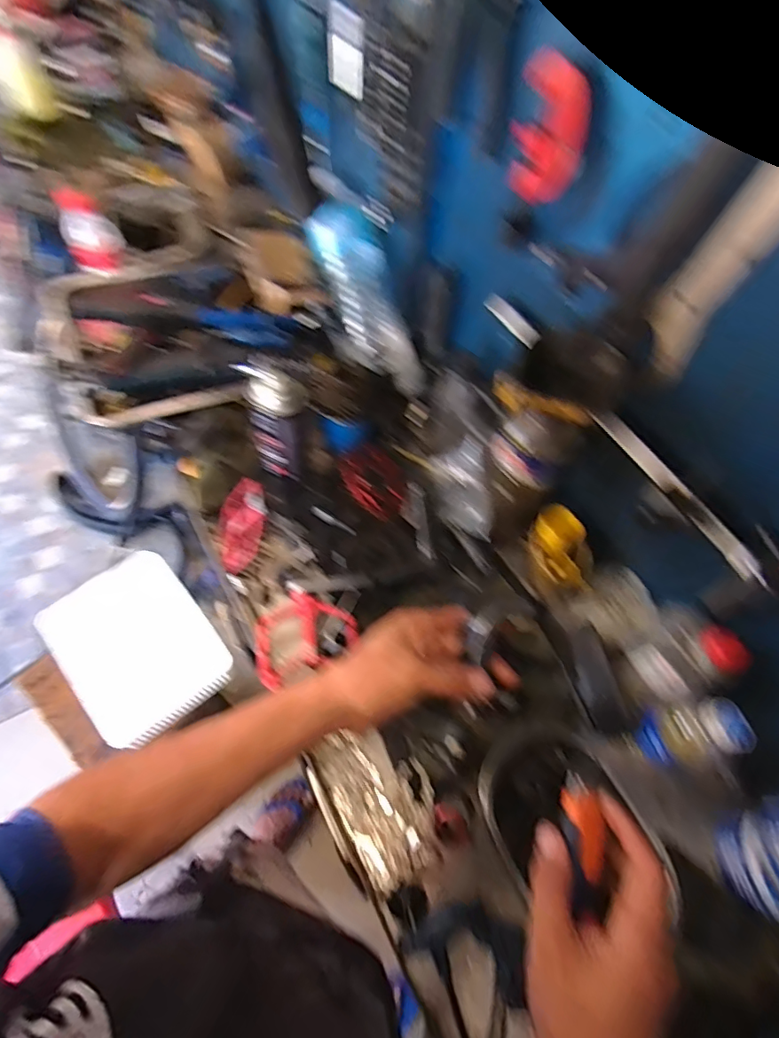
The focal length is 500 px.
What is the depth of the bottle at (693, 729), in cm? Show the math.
Endpoints: (633, 748), (748, 722)
Real size ~ 12.0 cm
Apparent size = sqrt((748 - 633)**2 + (748 - 722)**2) = 118 px
Distance from the camera = focal length * real size / apparent size = 500 * 12.0 / 118 = 50.8 cm
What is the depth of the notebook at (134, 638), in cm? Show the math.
Endpoints: (90, 579), (181, 719)
Real size ~ 35.0 cm
Apparent size = sqrt((181 - 90)**2 + (719 - 579)**2) = 167 px
Distance from the camera = focal length * real size / apparent size = 500 * 35.0 / 167 = 104.8 cm
